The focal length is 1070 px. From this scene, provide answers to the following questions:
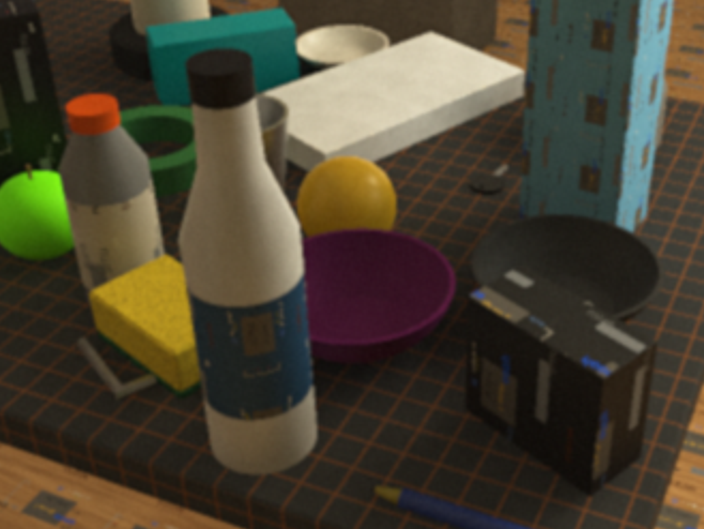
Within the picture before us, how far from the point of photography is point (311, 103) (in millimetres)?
916

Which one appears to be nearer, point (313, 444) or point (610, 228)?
point (313, 444)

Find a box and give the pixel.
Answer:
(557, 378)

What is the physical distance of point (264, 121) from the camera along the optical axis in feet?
2.697

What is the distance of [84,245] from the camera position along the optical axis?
701 millimetres

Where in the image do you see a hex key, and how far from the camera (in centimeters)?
(112, 378), 66.2 centimeters

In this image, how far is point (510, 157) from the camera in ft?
2.885

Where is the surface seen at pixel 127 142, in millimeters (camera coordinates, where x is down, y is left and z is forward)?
(-76, 140, 681)

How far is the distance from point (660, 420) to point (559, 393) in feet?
0.317

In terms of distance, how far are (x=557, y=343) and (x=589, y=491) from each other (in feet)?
0.282

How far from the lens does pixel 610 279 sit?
2.351 ft

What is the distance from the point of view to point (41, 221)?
0.746 m

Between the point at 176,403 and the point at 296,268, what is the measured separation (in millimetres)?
154

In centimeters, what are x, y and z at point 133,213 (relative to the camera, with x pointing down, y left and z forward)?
(-3.3, 13.7, 69.0)

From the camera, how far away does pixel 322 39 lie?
42.09 inches

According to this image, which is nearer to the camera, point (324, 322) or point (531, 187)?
point (324, 322)

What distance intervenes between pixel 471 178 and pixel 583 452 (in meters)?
0.333

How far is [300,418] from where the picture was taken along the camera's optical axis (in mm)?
589

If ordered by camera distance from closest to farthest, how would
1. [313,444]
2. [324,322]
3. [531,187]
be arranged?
[313,444] < [324,322] < [531,187]
